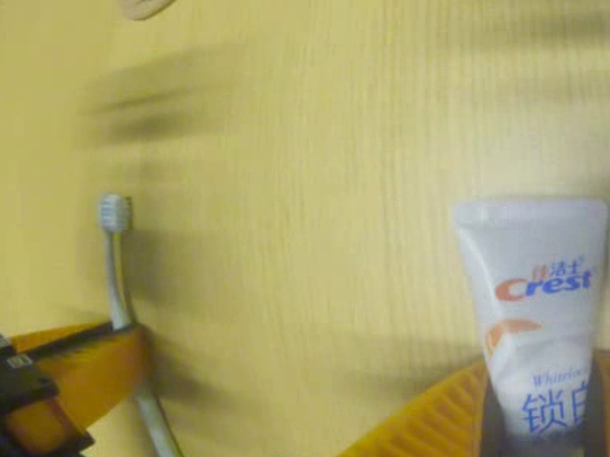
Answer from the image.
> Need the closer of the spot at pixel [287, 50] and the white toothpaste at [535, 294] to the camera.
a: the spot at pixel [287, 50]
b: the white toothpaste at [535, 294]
b
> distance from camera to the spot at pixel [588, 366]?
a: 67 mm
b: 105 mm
b
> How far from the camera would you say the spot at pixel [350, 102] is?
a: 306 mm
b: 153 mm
b
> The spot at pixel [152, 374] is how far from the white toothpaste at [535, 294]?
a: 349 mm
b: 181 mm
b
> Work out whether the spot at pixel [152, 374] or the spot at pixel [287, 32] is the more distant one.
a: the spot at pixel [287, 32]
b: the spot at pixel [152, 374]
b
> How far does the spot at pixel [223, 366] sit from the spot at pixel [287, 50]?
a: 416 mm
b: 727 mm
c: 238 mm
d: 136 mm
d
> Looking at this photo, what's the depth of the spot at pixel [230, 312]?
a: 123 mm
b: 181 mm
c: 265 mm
b
